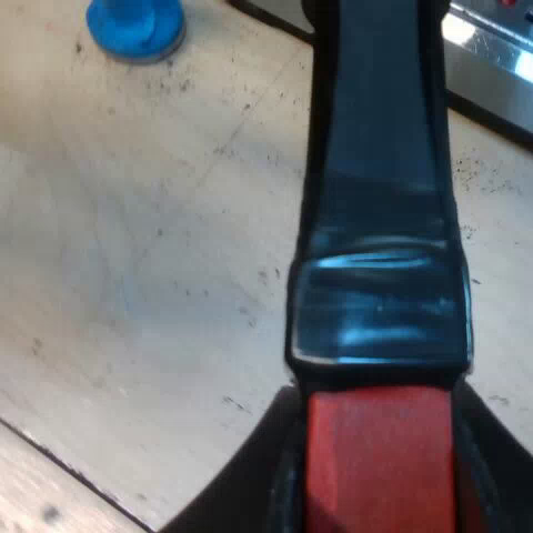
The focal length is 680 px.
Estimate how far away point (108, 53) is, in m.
0.372
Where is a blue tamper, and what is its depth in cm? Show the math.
Position in the image: (136, 24)
Opposite edges: (89, 31), (184, 31)
Apparent size = 184 - 89 = 95 px
True size ≈ 4.9 cm
Depth = focal length · true size / apparent size = 680 · 4.9 / 95 = 35.1 cm
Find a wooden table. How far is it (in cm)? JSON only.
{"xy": [144, 255], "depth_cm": 33.2}
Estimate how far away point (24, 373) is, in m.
0.309
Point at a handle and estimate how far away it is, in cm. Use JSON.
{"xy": [378, 200], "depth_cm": 9.8}
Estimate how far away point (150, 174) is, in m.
0.348
